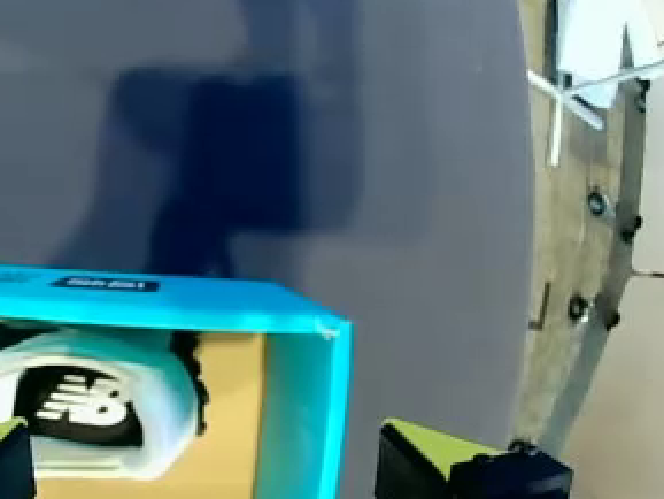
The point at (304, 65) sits 34.2 cm from the camera.
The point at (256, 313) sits 19.5 cm from the camera.
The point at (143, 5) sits 30.3 cm from the camera.
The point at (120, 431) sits 25.2 cm from the camera.
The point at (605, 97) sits 136.0 cm from the camera.
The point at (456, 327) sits 39.0 cm from the camera.
